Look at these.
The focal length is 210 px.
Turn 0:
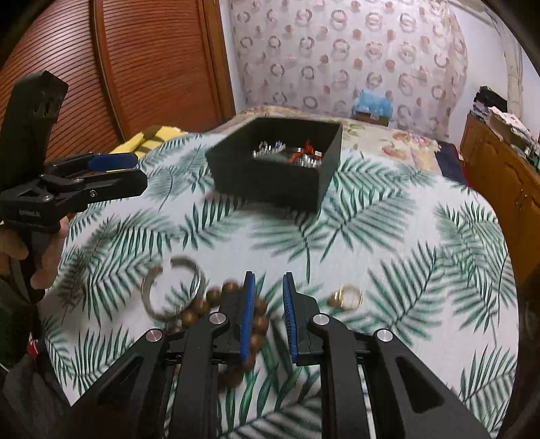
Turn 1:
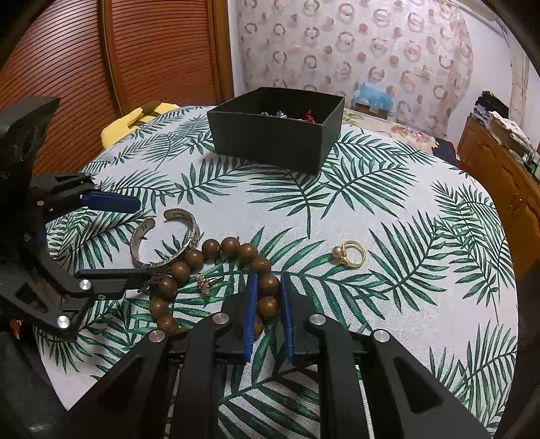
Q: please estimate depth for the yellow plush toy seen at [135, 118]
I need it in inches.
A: 21.9 inches
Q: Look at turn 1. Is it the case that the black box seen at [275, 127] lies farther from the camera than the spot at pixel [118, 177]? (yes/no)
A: no
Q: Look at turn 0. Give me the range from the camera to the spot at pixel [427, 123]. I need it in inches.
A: 52.3 inches
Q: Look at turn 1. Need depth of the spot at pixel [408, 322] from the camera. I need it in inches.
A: 4.1 inches
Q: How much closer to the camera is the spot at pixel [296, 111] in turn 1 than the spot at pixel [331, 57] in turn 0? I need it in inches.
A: 43.3 inches
